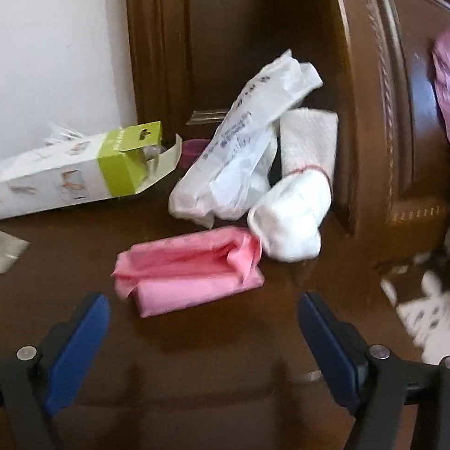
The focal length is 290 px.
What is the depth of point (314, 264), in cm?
18.0
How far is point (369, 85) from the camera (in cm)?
18.4
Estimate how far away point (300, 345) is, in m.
0.135
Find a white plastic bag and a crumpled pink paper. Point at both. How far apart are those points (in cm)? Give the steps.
White plastic bag: pixel (242, 153), depth ≈ 16.5 cm
Crumpled pink paper: pixel (191, 277), depth ≈ 13.2 cm
Difference in the image plane ≈ 7.2 cm
Depth difference = 16.5 − 13.2 = 3.3 cm
Straight-line distance = √(difference in the image plane² + depth difference²) = √(7.2² + 3.3²) = 7.9 cm
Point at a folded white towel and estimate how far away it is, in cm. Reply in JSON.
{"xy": [311, 139], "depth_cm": 21.2}
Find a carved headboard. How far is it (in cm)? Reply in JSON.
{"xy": [380, 102], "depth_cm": 18.9}
